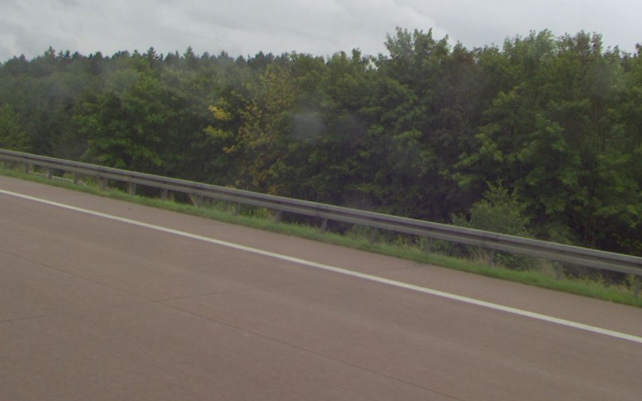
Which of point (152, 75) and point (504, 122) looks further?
point (152, 75)

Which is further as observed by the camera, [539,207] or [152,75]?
[152,75]

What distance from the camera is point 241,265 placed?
9.07 metres

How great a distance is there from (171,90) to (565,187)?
3464 centimetres

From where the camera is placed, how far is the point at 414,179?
43.4 m

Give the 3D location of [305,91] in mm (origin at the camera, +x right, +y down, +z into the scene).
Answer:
(-1287, -8734, 51010)

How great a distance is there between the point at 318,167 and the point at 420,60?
40.4 ft

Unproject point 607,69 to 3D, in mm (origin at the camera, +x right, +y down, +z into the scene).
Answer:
(17409, -7654, 36327)

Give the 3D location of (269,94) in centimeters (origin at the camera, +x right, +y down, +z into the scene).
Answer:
(-464, -926, 5570)

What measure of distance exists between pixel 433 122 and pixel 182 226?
30.6 m

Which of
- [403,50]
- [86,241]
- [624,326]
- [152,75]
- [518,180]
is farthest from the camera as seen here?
[152,75]

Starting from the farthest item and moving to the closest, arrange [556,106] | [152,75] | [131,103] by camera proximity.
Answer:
[152,75] → [131,103] → [556,106]

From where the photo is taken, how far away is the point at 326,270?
31.5 ft

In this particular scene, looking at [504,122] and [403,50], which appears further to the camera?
[403,50]

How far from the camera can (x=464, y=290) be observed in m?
9.23

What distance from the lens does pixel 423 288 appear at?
357 inches

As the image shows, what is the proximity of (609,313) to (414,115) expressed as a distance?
34134 millimetres

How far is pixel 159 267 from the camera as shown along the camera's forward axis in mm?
8118

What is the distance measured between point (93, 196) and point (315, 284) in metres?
10.9

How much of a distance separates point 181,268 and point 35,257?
173 cm

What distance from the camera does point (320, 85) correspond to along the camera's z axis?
2170 inches

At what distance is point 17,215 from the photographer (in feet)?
37.5

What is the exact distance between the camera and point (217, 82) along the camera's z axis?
61.3 meters
